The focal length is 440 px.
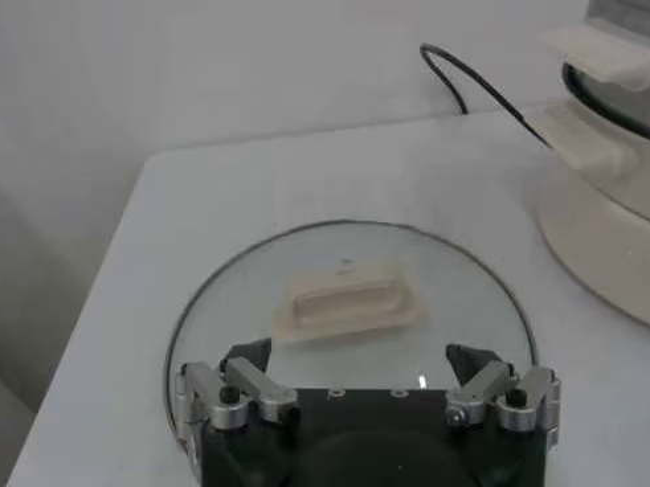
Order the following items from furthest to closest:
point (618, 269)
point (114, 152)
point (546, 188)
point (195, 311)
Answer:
point (114, 152), point (546, 188), point (195, 311), point (618, 269)

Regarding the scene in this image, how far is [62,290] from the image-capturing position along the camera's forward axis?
0.728 meters

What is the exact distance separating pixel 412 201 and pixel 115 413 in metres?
0.338

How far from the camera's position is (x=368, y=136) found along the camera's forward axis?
0.594m

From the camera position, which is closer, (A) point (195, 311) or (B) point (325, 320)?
(B) point (325, 320)

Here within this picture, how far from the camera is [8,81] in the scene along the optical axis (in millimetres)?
528

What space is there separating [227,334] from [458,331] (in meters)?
0.183

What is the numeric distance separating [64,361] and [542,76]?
68.1 centimetres

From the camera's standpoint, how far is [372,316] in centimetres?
31.4

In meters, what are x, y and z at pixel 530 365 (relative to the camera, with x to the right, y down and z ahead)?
(0.149, 0.089, 0.311)

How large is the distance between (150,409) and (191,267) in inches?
5.65

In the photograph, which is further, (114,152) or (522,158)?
(114,152)

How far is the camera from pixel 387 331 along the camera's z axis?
0.337m

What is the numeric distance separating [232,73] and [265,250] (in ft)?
0.881

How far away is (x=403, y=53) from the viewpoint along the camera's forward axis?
0.569 metres

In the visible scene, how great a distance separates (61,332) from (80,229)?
241 millimetres

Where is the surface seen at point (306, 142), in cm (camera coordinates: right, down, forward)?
(-2.5, -13.7, 59.4)

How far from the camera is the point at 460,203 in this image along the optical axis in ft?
1.534

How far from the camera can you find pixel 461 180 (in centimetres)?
50.1

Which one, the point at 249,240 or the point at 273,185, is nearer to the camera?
the point at 249,240

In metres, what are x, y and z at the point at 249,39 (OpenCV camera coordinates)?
(-0.092, -0.250, 0.535)

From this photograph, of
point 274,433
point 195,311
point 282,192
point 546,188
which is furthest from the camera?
point 282,192

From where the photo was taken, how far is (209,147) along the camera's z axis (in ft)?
1.966
